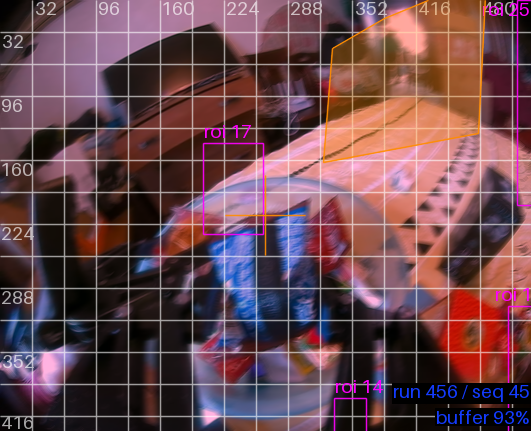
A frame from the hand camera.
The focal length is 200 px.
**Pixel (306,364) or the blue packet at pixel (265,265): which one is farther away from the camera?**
Pixel (306,364)

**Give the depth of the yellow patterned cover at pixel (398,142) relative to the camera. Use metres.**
Roughly 0.534 m

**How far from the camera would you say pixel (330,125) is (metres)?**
Roughly 0.691 m

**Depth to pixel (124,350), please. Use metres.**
Roughly 0.046 m

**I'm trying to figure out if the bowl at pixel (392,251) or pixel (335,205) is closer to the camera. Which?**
The bowl at pixel (392,251)

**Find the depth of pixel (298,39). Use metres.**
Roughly 1.331 m

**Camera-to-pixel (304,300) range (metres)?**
Roughly 0.084 m

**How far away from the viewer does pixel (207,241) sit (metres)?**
Roughly 0.165 m

